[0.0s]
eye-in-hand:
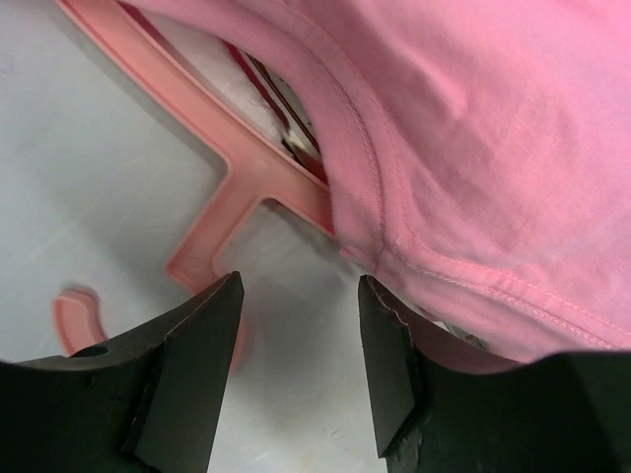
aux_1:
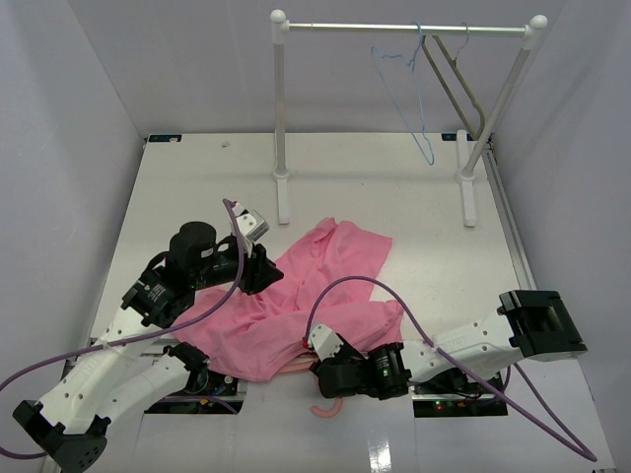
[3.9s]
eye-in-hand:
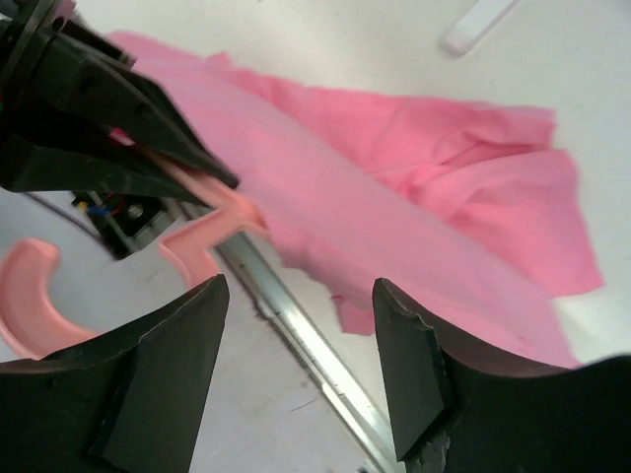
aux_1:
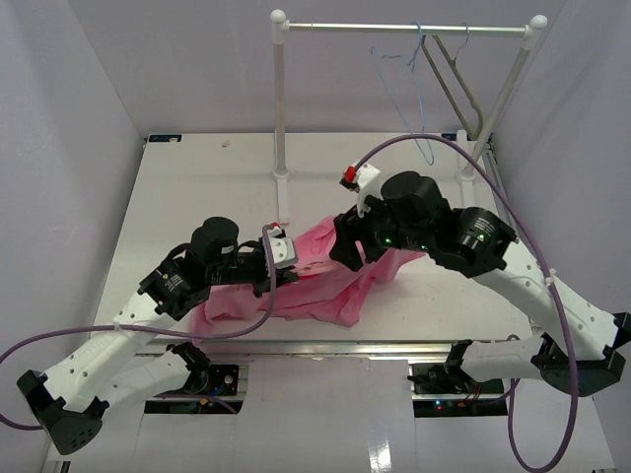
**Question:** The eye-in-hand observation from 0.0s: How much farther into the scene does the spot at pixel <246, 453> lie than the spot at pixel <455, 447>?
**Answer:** 126 mm

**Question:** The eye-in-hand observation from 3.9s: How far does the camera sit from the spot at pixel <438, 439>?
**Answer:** 75 mm

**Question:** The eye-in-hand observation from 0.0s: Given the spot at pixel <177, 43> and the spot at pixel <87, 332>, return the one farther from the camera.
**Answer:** the spot at pixel <87, 332>

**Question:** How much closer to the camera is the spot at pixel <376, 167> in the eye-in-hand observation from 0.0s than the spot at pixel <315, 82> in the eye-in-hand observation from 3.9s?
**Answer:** 354 mm

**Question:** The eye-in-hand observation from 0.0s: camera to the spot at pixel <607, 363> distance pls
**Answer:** 34 mm

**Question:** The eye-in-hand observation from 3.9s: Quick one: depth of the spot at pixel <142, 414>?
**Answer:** 79 mm

